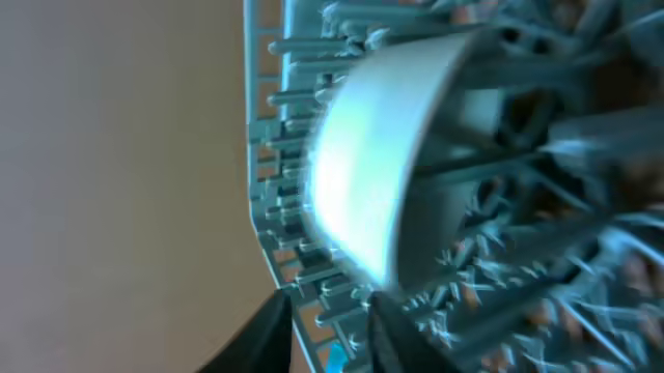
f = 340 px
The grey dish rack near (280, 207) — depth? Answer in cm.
The grey dish rack near (280, 207) sits about 48.7 cm away.

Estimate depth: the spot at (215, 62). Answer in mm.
The depth is 420 mm.

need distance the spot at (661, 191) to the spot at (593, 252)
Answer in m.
Somewhere around 0.041 m.

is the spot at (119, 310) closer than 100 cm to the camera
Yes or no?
yes

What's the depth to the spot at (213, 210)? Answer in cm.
Roughly 56.7 cm from the viewpoint.

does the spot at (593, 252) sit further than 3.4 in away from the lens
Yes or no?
yes

